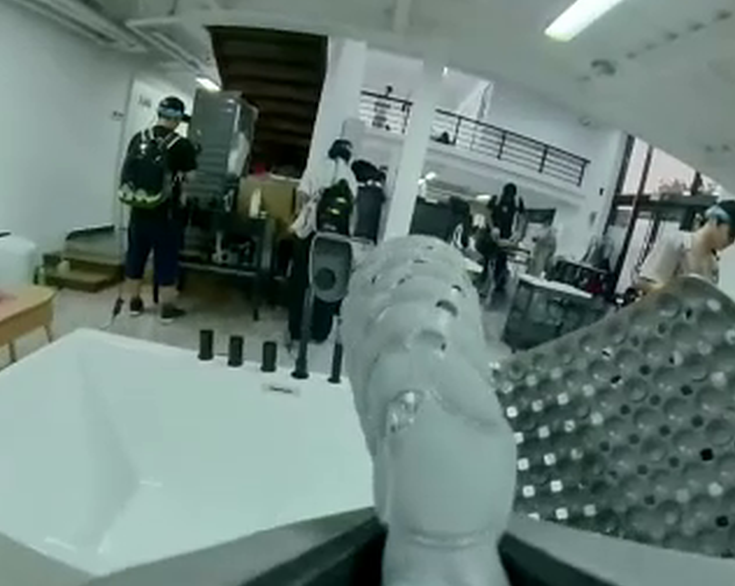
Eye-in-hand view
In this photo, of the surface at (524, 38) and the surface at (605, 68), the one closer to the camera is the surface at (605, 68).
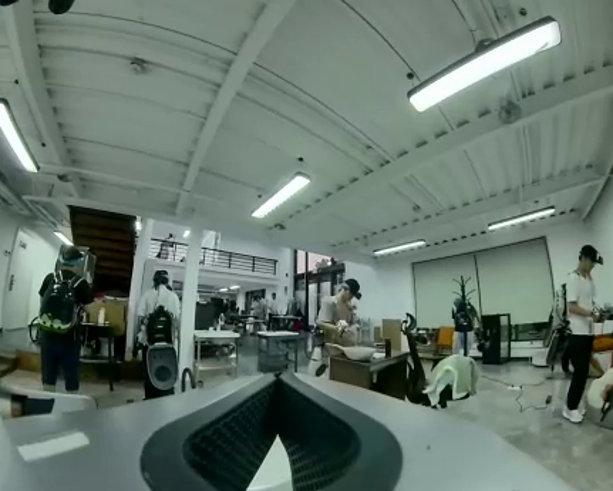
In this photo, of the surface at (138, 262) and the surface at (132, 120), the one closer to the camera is the surface at (132, 120).
